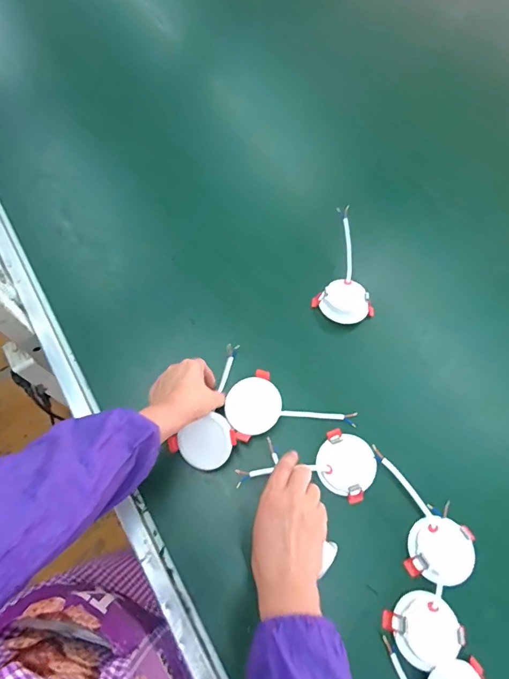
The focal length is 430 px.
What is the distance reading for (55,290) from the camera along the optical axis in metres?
0.668

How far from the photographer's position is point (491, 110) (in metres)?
0.815

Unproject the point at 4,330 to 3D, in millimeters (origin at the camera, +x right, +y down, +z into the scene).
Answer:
(-336, -12, 581)

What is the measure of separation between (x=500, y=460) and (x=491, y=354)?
0.683 feet

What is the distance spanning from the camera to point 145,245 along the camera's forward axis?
728 millimetres

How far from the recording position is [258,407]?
56.0cm

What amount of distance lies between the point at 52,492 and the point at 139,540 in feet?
0.701

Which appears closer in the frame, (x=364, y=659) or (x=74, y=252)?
(x=364, y=659)

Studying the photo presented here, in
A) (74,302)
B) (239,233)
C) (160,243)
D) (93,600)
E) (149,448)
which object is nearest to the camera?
(149,448)

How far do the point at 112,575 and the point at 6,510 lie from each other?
0.385 metres

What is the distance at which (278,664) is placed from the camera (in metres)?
0.331

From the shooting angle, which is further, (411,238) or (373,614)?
(411,238)

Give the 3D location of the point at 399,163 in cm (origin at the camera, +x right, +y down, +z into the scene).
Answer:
(29.4, -35.7, 87.6)

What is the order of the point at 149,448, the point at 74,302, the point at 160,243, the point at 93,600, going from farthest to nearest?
the point at 160,243, the point at 74,302, the point at 93,600, the point at 149,448

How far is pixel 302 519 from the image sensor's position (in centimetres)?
41.9

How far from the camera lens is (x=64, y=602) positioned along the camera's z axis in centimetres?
45.6

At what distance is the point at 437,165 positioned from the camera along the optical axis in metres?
0.862

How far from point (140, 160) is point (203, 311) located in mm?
295

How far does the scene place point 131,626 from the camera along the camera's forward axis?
0.476m

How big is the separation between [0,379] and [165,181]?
927 mm

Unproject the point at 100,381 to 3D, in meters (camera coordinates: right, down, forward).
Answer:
(-0.271, 0.073, 0.764)

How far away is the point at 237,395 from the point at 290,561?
22.2 centimetres

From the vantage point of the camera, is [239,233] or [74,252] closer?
[74,252]
